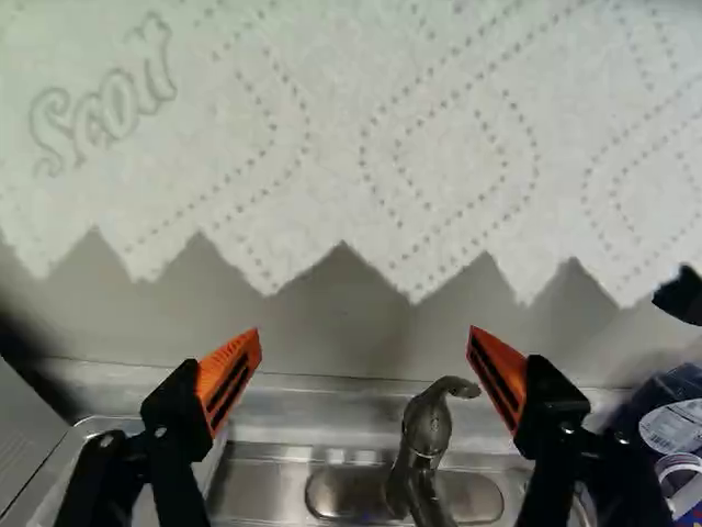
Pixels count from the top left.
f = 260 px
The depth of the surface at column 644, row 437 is 340 millimetres.
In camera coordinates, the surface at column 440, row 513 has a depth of 209 millimetres.
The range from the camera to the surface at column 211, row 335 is 350 millimetres.
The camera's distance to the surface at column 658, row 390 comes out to 329 millimetres.
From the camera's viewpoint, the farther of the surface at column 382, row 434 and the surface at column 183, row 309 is the surface at column 382, row 434.
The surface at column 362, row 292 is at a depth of 307 millimetres.
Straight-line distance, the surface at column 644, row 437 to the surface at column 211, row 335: 601 millimetres.
